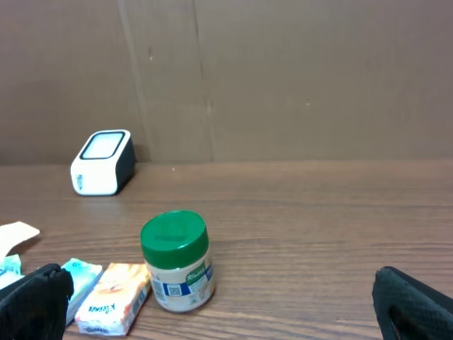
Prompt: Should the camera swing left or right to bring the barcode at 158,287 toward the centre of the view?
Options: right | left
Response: left

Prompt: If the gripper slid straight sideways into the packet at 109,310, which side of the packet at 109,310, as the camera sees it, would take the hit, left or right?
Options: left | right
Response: right

